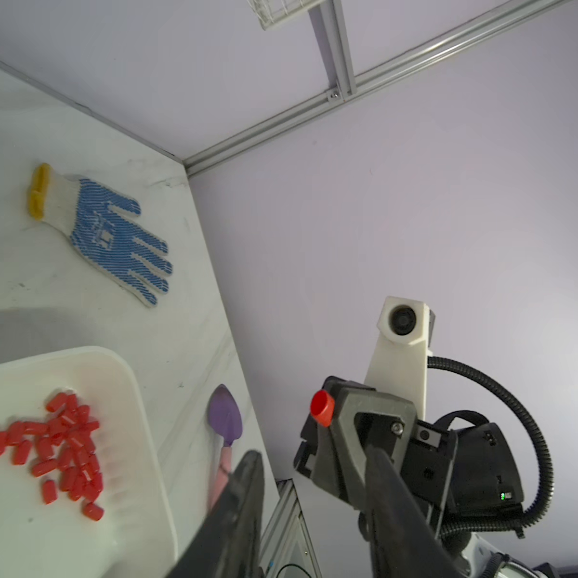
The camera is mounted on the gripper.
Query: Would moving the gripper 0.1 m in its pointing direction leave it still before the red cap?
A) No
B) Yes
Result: A)
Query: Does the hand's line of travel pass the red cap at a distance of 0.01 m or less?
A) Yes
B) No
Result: B)
